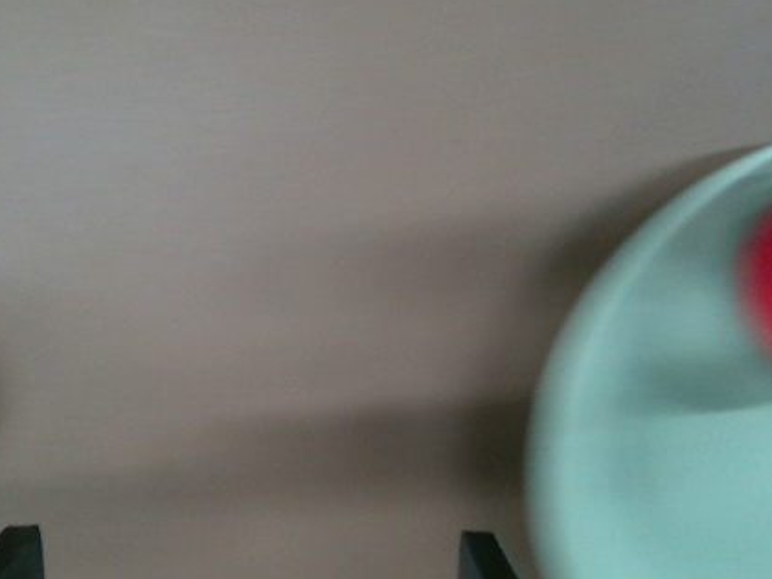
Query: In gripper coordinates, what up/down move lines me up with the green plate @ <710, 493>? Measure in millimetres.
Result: 24 millimetres down
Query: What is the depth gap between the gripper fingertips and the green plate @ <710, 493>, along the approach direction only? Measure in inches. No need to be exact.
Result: Around 3 inches
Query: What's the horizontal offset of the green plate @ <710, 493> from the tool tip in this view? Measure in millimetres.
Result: 158 millimetres to the right
